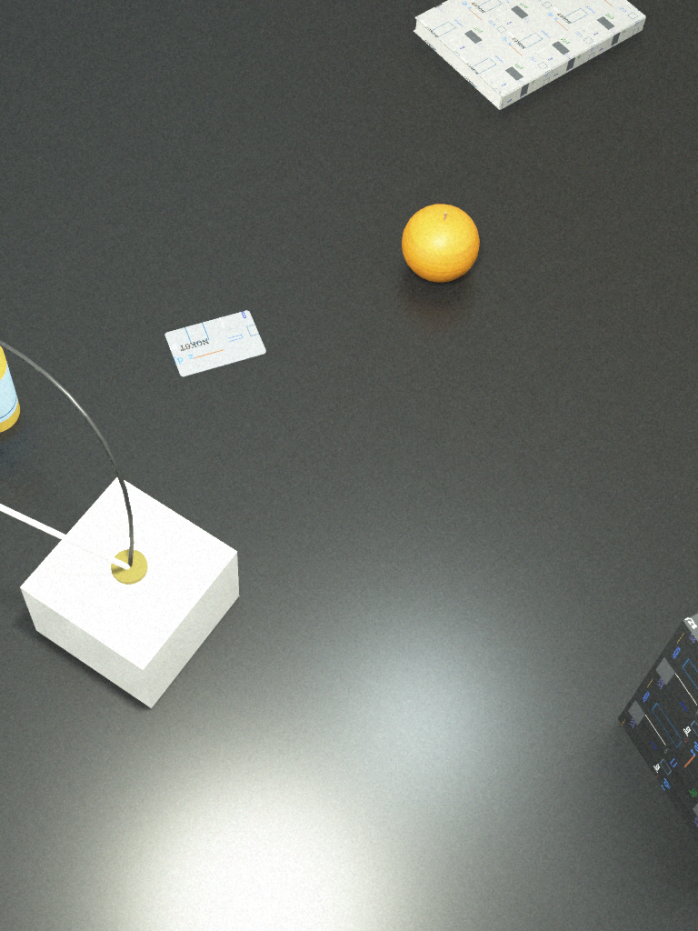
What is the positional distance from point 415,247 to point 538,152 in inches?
9.24

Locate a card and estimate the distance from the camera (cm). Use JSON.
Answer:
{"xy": [214, 343], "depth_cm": 129.1}

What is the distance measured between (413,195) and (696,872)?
0.72 metres

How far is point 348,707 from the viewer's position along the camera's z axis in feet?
3.66

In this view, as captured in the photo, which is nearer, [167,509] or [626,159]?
[167,509]

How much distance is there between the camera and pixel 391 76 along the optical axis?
148.4 centimetres

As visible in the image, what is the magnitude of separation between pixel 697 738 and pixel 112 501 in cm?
49.6

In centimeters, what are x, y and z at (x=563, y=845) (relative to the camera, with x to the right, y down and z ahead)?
(17.0, 30.2, 106.6)

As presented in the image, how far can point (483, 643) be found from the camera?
115.0 centimetres

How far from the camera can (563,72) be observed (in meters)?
1.50

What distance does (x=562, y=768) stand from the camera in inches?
43.21

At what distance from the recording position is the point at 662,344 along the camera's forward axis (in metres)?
1.32

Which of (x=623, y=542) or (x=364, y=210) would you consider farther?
(x=364, y=210)

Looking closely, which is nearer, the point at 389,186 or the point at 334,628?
the point at 334,628

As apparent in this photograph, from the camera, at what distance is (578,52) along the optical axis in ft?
4.89

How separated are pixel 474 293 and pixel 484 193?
13.3 centimetres

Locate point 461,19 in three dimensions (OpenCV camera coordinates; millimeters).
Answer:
(126, -501, 1507)

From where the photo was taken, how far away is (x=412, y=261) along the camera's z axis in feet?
4.29
